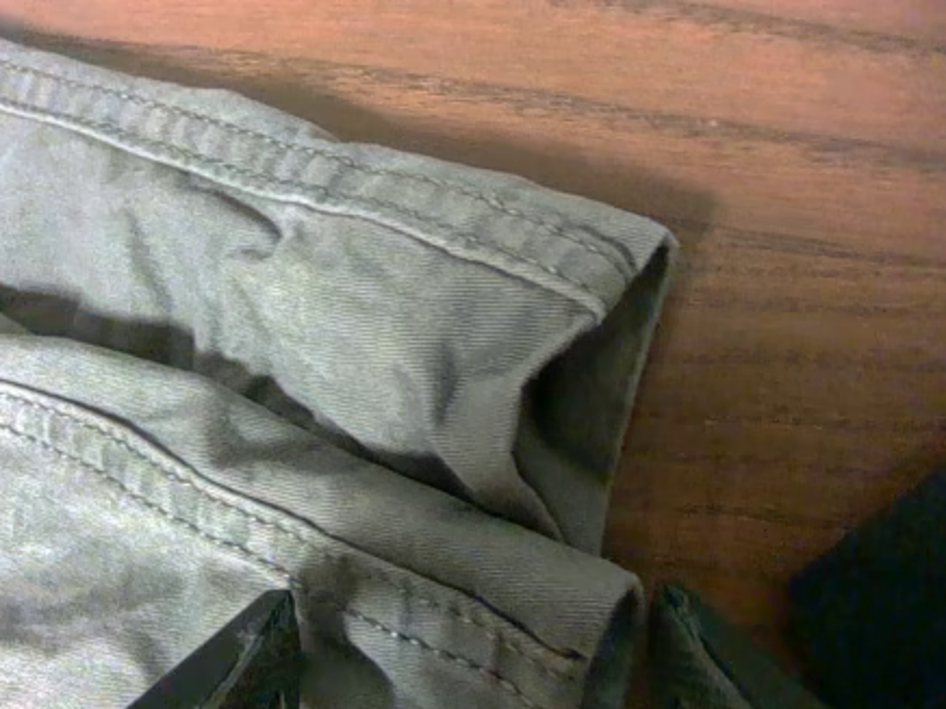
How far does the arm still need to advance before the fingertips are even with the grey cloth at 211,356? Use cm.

3.5

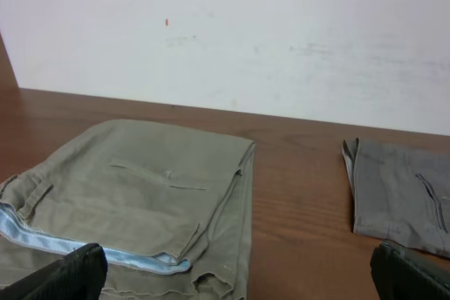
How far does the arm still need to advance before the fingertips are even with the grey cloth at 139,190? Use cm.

20.4

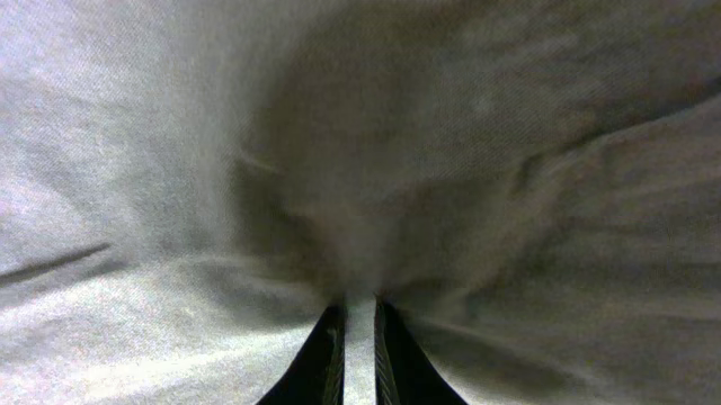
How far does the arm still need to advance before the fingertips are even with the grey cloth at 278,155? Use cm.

1.0

